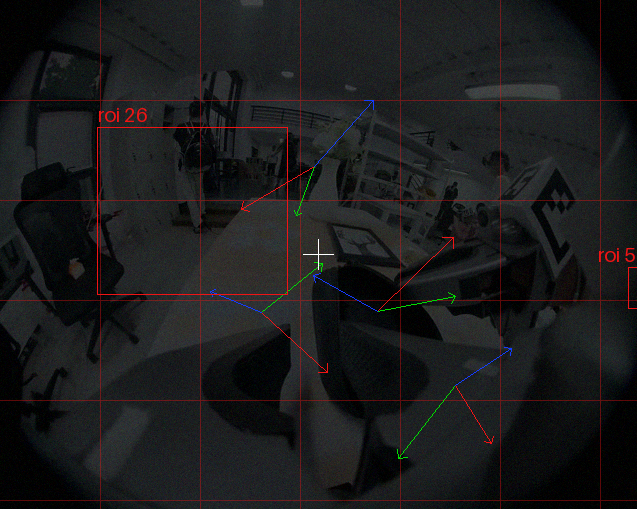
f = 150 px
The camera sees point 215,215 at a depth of 6.7 feet.
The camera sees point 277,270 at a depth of 0.8 feet.
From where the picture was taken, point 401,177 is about 9.0 feet away.
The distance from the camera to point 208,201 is 7.5 feet.
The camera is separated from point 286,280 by 0.7 feet.
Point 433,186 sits 8.2 feet from the camera.
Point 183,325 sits 0.4 feet from the camera.
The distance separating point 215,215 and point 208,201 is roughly 1.8 feet.
